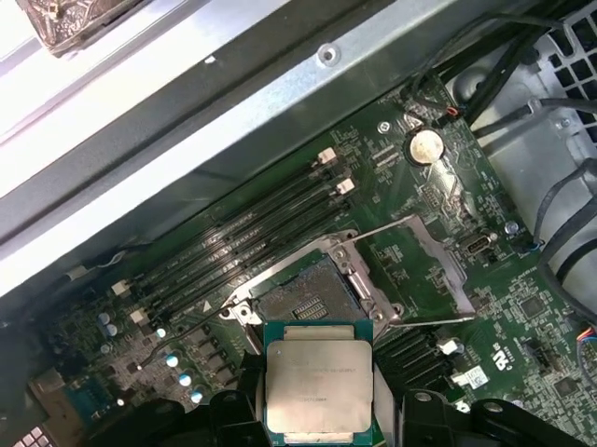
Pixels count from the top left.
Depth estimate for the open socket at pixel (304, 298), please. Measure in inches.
It's about 9.3 in away.
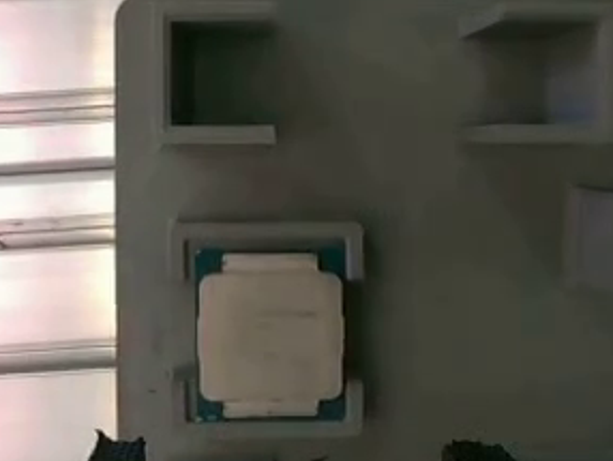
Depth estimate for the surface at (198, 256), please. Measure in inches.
It's about 10.0 in away.
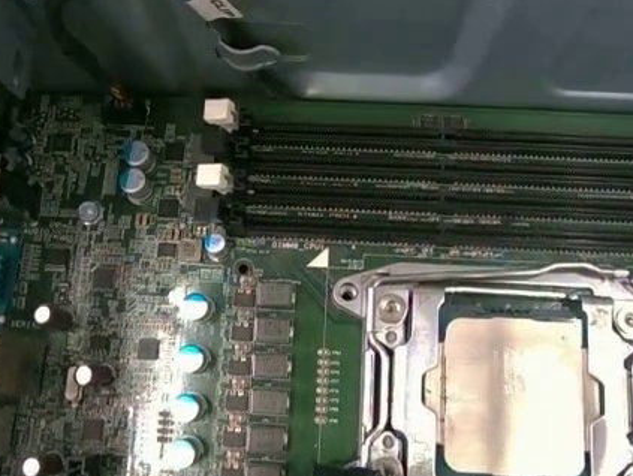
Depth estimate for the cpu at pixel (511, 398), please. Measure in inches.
It's about 6.5 in away.
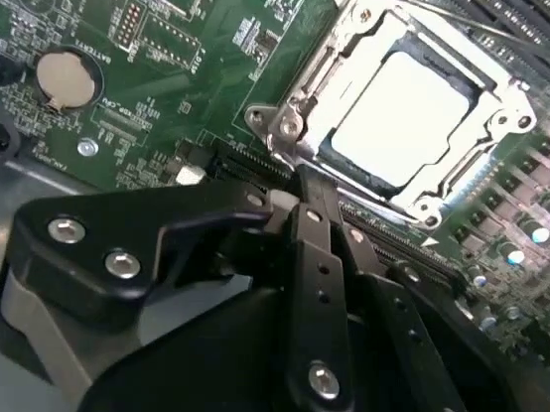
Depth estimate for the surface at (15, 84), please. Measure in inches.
It's about 5.9 in away.
